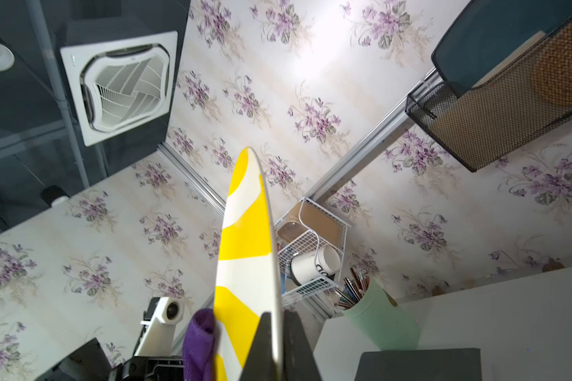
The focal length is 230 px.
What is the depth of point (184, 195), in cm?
94.0
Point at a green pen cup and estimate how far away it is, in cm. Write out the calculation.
Location: (380, 320)
Endpoints: (368, 337), (400, 306)
Apparent size = √((400 - 368)² + (337 - 306)²) = 45 px
True size ≈ 10.3 cm
Distance = focal length · true size / apparent size = 230 · 10.3 / 45 = 52.6 cm
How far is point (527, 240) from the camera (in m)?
0.47
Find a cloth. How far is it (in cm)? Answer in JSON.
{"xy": [197, 349], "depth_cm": 25.9}
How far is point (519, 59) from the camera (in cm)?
29.7
